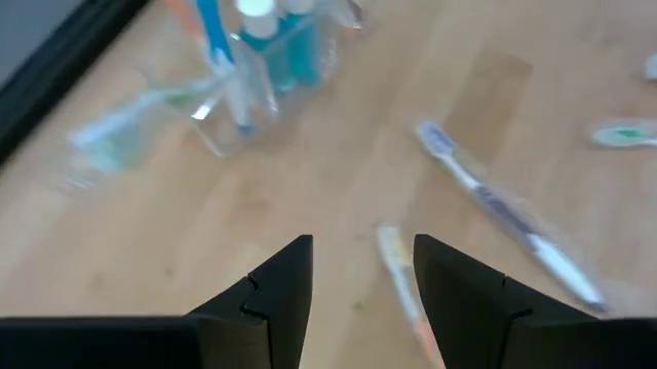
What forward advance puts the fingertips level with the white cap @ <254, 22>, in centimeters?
11.7 cm
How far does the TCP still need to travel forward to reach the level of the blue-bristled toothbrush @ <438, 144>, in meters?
0.155 m
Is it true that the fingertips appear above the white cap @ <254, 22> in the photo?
no
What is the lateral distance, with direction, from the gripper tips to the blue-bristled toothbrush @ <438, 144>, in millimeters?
72 mm to the right
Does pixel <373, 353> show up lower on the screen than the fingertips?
yes
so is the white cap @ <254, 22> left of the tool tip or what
yes
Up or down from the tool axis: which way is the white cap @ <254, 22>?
up
